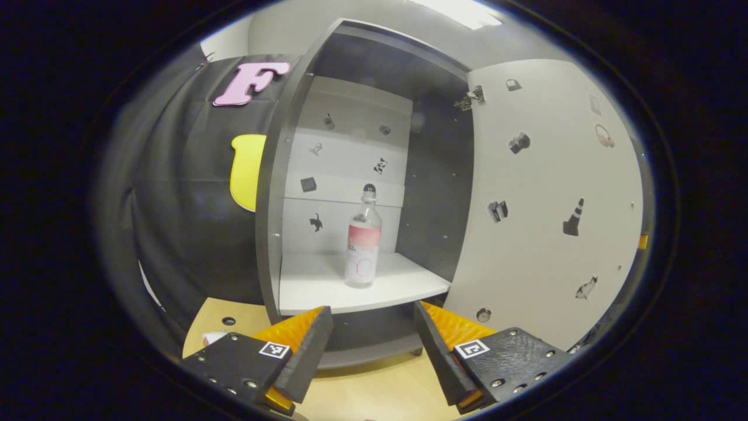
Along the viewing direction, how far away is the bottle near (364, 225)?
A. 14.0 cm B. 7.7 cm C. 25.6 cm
A. 14.0 cm
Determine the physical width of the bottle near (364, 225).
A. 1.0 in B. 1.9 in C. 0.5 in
A. 1.0 in
